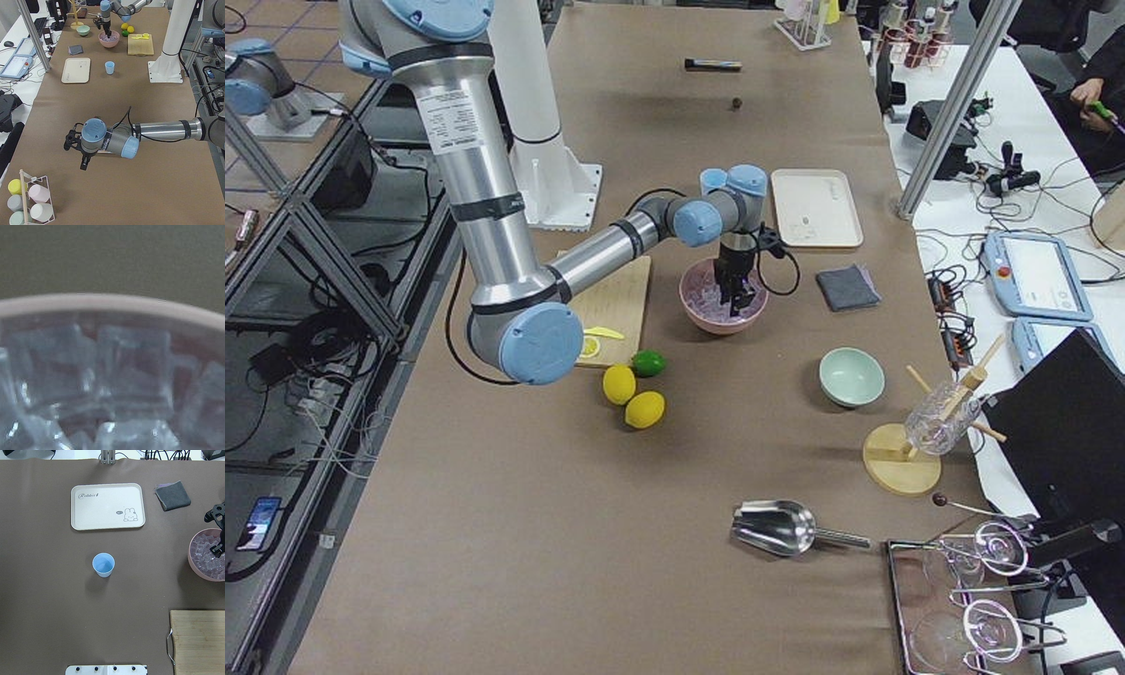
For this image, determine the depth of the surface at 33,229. Roughly 19.7 cm
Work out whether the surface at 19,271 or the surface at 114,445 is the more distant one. The surface at 19,271
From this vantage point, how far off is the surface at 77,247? Roughly 19.8 cm
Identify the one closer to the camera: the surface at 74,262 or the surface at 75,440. The surface at 75,440
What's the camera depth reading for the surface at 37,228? Roughly 19.8 cm
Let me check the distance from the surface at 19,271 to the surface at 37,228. Roughly 1.9 cm
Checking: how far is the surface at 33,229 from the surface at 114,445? Roughly 9.4 cm
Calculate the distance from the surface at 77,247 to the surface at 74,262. Roughly 0.6 cm
